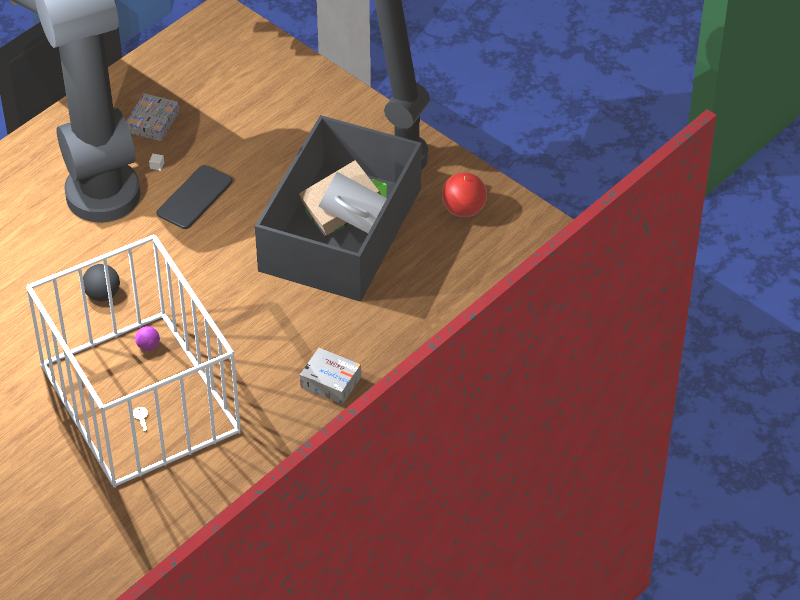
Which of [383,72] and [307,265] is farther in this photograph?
[383,72]

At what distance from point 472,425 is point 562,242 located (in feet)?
1.118

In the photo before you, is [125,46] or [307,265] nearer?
[307,265]

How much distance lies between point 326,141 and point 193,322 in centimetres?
55.3

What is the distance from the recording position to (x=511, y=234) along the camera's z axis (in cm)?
419.4

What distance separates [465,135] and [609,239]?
2012 millimetres

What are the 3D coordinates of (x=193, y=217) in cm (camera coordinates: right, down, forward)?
(-37.9, -15.1, 421.2)

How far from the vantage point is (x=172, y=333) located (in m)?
4.039

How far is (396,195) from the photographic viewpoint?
13.505ft

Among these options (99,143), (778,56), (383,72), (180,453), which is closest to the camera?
(180,453)

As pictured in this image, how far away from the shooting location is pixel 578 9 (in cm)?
600.3

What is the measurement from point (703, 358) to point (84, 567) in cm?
195.4

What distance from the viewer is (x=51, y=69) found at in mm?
5488

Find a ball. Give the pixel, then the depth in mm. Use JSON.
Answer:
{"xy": [99, 283], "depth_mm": 4040}

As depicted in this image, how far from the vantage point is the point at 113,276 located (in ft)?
13.299

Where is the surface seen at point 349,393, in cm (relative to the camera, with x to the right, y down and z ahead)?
(-8.7, 16.1, 394.6)

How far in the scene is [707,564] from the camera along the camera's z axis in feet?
15.925

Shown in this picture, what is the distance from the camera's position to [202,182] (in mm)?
4270
